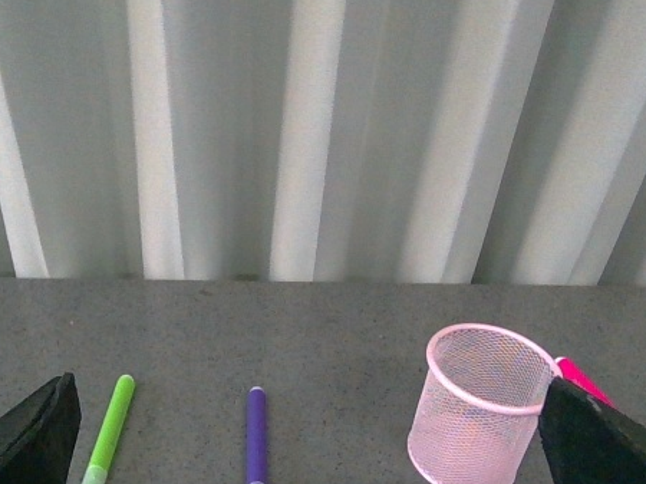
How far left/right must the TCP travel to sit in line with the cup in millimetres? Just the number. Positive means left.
-175
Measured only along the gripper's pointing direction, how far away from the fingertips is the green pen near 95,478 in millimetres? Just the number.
202
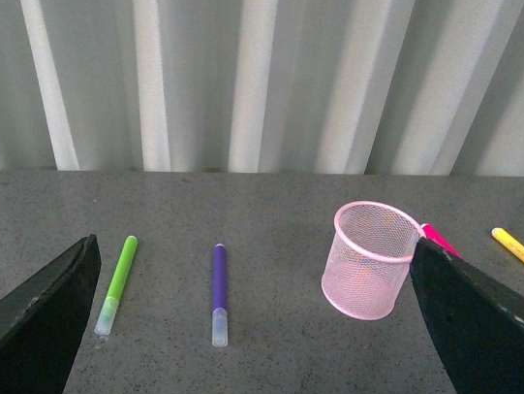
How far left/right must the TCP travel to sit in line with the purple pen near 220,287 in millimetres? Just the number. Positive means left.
+5
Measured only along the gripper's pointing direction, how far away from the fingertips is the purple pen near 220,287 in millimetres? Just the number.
233
